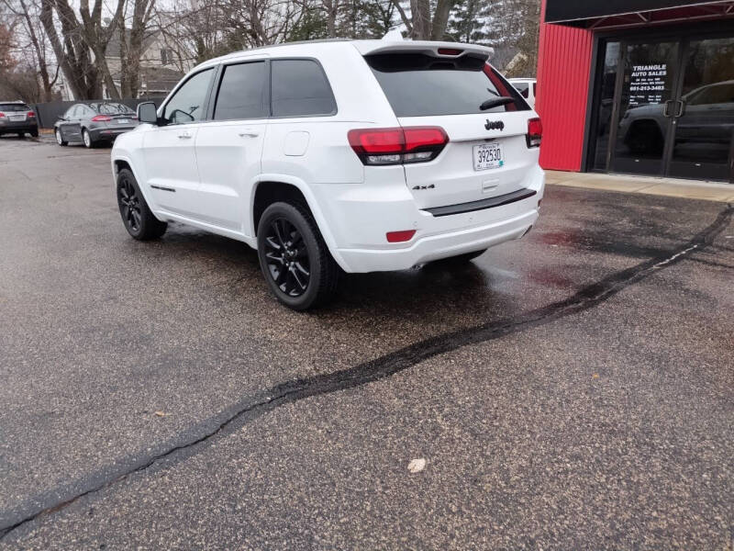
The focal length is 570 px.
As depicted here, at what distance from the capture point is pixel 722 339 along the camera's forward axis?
3686 millimetres

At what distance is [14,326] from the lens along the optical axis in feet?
13.6

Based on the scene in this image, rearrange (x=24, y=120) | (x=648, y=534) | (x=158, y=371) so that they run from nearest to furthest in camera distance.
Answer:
(x=648, y=534)
(x=158, y=371)
(x=24, y=120)

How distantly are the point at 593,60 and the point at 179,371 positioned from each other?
33.0 feet

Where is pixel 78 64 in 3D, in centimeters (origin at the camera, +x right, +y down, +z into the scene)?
(-1529, -1116, 3045)

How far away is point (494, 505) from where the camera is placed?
7.41ft

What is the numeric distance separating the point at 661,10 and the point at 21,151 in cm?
2025

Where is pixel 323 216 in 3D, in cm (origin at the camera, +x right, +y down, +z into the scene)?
(-28, -38, 369)

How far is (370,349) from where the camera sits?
361cm

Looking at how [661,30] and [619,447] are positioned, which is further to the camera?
[661,30]

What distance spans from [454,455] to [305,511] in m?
0.72

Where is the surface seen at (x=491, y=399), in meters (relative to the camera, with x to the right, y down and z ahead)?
(0.65, 0.65, 3.01)

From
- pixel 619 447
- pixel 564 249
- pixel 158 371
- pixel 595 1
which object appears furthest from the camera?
pixel 595 1

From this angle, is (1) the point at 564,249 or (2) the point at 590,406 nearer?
(2) the point at 590,406

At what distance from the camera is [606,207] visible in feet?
26.6

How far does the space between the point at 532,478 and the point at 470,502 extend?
314 mm

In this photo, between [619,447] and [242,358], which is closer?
[619,447]

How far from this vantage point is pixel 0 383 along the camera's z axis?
3301mm

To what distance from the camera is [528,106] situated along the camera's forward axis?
14.2ft

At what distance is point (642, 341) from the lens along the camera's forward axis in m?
3.67

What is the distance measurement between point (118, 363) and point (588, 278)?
3.72m

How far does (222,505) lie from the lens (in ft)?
7.52

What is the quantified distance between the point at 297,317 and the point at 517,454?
2.04 m
